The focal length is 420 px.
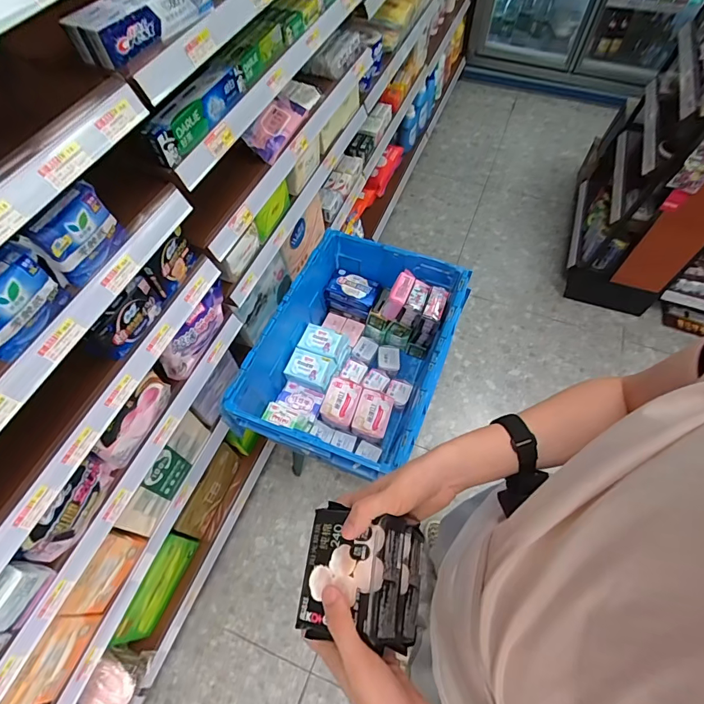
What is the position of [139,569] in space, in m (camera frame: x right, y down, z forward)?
(-0.504, 0.516, 0.989)

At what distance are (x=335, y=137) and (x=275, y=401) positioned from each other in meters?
0.816

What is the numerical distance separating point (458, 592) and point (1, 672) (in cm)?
79.7

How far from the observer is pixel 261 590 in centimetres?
138.3

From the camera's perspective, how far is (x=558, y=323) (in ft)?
5.976

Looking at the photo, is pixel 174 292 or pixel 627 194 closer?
pixel 174 292

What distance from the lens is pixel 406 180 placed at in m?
2.119

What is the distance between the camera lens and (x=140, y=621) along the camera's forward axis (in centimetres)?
108.8

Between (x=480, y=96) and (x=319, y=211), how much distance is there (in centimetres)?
150.0

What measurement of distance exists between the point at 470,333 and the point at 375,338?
27.68 inches

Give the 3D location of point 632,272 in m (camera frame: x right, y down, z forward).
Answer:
(1.136, -0.322, 1.688)

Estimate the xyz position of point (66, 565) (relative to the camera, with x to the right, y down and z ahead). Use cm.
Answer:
(-53.2, 39.8, 77.6)

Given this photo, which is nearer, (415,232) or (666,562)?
(666,562)

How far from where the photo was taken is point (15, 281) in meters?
0.514

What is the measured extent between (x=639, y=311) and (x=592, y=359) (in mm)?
319

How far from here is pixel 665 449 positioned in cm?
26.6

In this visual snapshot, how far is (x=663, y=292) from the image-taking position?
1725 mm

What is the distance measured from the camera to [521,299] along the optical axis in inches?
74.51

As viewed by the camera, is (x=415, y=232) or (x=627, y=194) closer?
(x=627, y=194)

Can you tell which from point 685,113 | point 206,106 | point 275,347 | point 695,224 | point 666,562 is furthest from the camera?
point 695,224

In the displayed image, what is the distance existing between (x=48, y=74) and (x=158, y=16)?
181mm

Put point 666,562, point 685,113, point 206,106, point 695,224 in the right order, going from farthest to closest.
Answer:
point 695,224 > point 685,113 > point 206,106 > point 666,562

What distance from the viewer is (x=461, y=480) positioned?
0.440 meters
